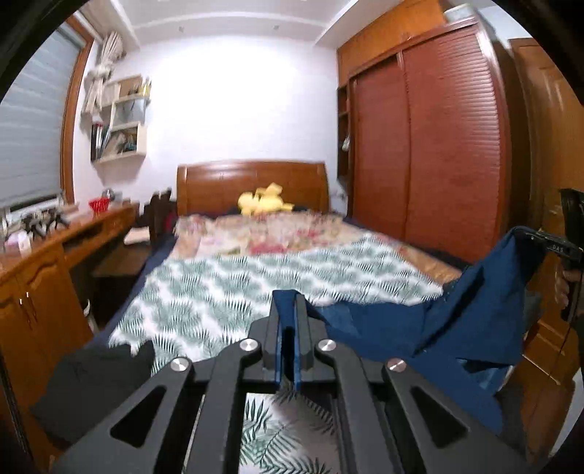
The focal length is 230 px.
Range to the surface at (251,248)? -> around 1.29 m
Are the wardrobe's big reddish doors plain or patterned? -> Plain
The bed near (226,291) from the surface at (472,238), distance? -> around 1.17 m
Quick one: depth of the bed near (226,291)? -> around 0.80 m
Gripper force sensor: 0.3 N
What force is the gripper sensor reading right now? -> 0.3 N
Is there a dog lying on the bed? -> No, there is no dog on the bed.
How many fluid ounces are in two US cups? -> Two US cups hold 16 US fluid ounces.
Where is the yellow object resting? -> The yellow object is on the bed, near the headboard.
